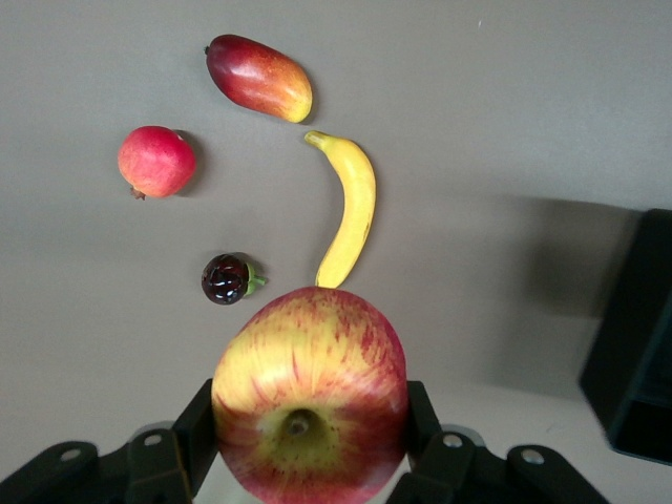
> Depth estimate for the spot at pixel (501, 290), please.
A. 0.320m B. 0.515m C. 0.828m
B.
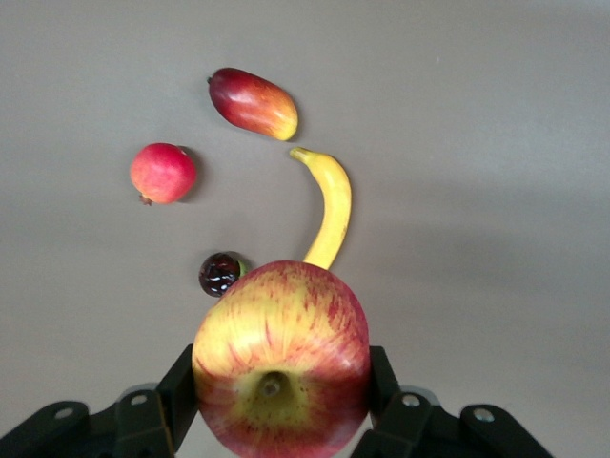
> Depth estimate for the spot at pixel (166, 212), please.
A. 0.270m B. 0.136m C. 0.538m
C.
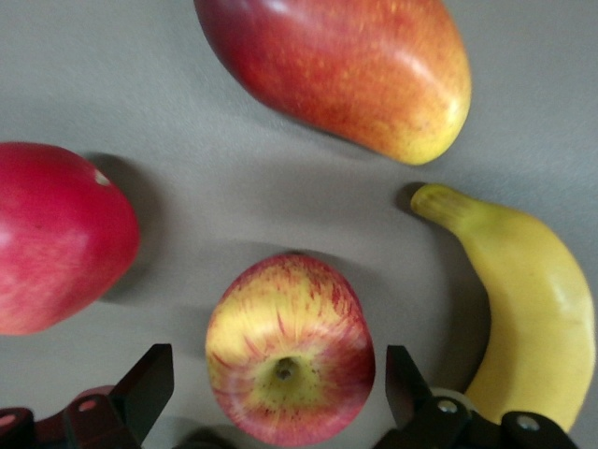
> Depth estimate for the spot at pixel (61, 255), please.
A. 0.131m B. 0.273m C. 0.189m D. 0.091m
A.
